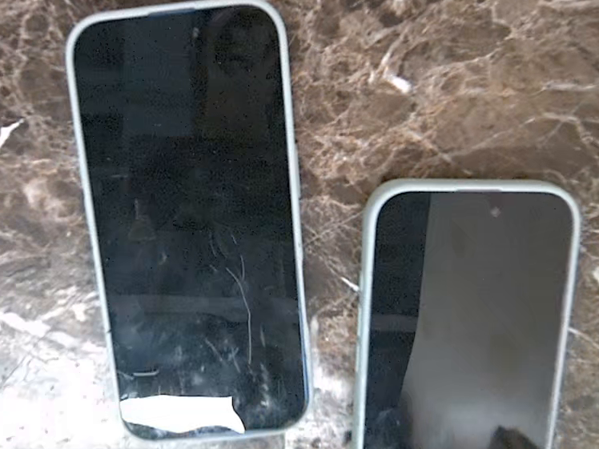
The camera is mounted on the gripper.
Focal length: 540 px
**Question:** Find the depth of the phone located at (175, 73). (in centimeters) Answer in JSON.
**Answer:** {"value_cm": 18.1}

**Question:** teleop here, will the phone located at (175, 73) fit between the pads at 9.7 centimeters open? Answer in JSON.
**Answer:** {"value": true}

